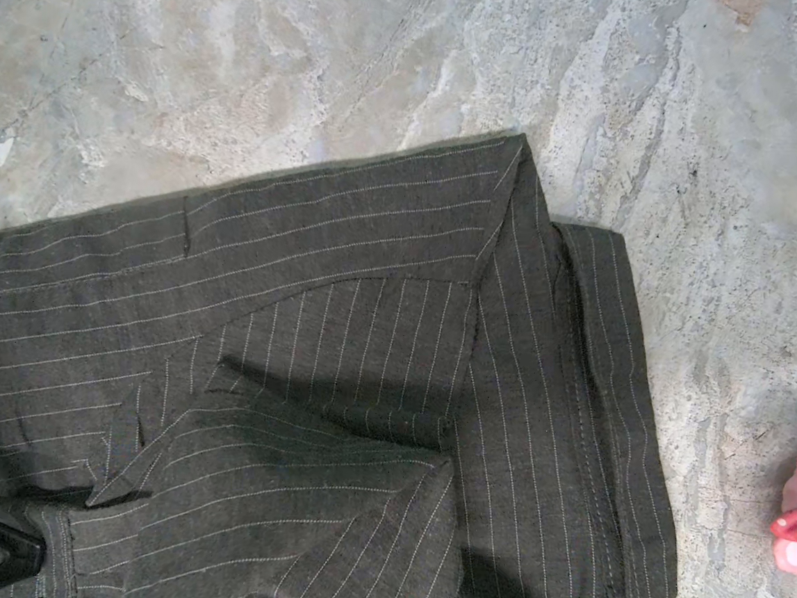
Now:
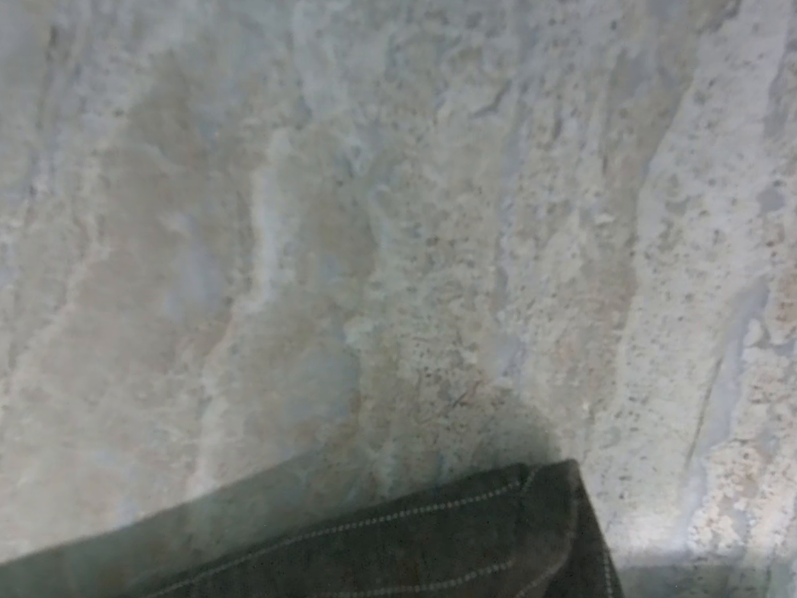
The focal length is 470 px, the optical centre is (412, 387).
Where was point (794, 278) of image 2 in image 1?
[613, 115]
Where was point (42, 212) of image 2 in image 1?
[379, 60]
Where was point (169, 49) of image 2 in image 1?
[427, 27]
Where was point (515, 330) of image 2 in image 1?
[514, 116]
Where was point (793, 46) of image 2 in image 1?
[608, 48]
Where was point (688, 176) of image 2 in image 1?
[574, 79]
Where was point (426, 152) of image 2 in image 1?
[493, 61]
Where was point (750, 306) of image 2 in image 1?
[597, 122]
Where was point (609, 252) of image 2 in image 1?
[547, 97]
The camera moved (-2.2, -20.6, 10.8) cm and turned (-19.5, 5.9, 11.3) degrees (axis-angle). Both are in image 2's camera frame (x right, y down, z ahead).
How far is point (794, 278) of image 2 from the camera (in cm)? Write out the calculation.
In image 1: (613, 115)
Lens distortion: small, but non-square pixels can throw off triangulation
Estimated depth: about 8.4 cm
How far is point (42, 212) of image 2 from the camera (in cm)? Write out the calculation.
In image 1: (379, 60)
Lens distortion: small, but non-square pixels can throw off triangulation
Estimated depth: about 7.3 cm
